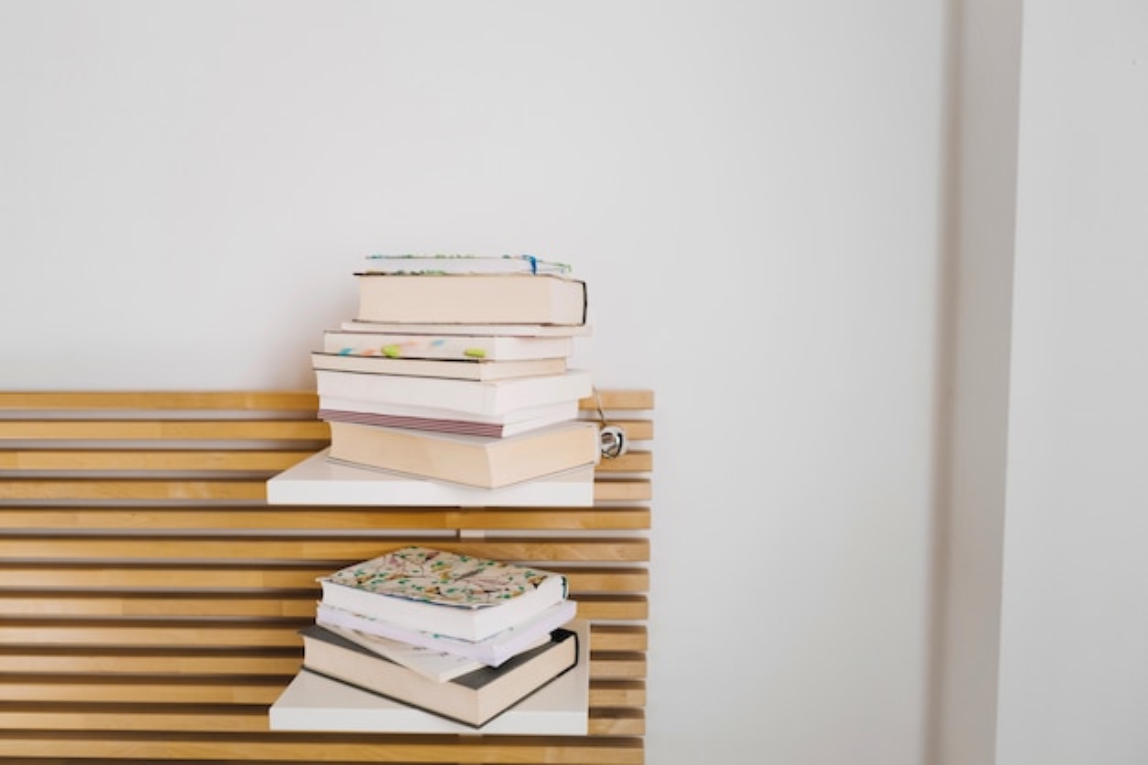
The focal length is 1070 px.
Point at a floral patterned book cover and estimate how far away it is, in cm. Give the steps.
Pixel: (442, 578)
Endpoints: (323, 578), (563, 584)
Span in the image = sqrt((563 - 323)^2 + (584 - 578)^2) = 240 px
Actual span: about 21.6 cm
Depth = focal length * actual span / span in the image = 1070 * 21.6 / 240 = 96.3 cm
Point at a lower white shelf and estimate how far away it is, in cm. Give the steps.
Pixel: (406, 720)
Endpoints: (270, 712), (585, 701)
Span in the image = sqrt((585 - 270)^2 + (712 - 701)^2) = 315 px
Actual span: about 26.1 cm
Depth = focal length * actual span / span in the image = 1070 * 26.1 / 315 = 88.7 cm
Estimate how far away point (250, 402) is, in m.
1.08
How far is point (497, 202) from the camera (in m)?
1.11
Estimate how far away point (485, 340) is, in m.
0.84
